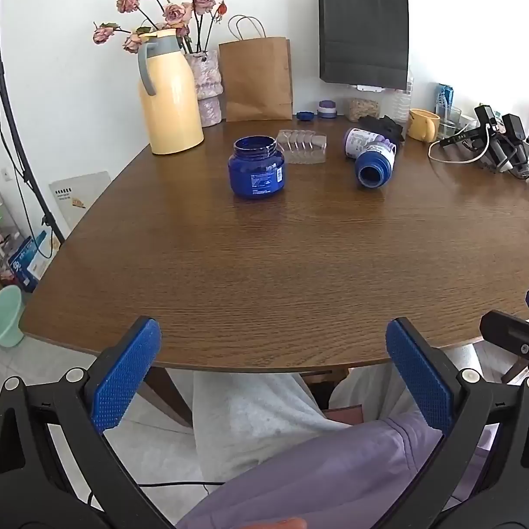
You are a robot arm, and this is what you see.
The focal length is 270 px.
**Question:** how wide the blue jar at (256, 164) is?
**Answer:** Somewhere near 0.084 metres.

